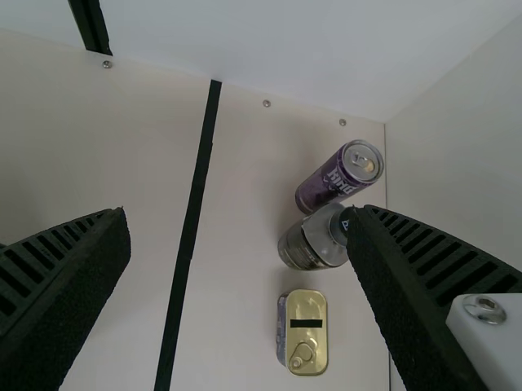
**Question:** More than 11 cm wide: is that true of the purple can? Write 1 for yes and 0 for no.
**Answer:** 0

